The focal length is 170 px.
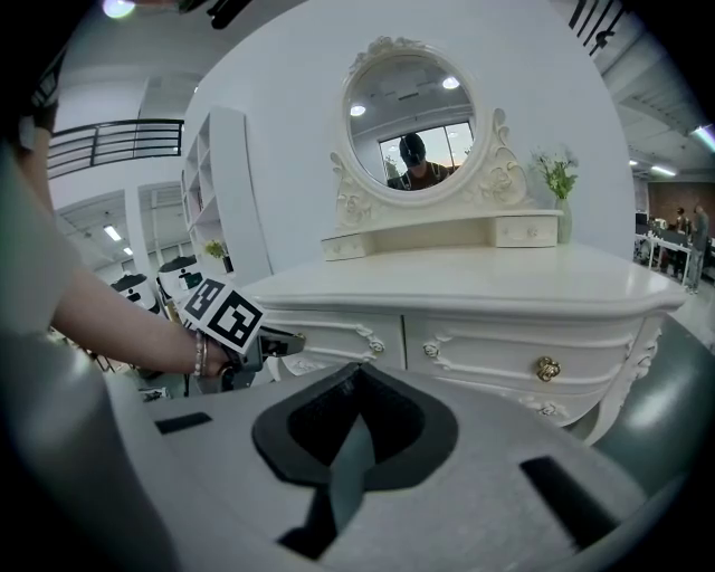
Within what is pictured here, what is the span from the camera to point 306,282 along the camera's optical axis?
1.248 feet

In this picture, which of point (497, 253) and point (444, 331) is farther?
point (497, 253)

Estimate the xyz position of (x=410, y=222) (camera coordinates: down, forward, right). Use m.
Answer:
(-0.161, 0.446, 0.144)

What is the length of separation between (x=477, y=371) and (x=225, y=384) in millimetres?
354

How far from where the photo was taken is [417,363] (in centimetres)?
25.2

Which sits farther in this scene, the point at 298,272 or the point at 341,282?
the point at 298,272

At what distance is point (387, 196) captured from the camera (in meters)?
0.546

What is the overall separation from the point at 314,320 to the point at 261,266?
3.034ft

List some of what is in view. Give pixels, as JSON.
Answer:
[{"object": "small plant", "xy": [556, 172]}, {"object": "oval mirror", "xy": [408, 122]}]

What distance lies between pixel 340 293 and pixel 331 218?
0.550m

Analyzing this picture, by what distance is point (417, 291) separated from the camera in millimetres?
213

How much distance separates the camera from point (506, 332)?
0.523 feet

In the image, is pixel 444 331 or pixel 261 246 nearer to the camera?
pixel 444 331

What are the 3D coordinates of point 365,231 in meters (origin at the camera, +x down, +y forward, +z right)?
(-0.151, 0.511, 0.021)

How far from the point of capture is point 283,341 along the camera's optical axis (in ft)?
0.796

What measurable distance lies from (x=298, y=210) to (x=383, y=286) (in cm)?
73.8

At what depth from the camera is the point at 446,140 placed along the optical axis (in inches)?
16.54

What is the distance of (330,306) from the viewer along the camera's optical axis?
266 mm
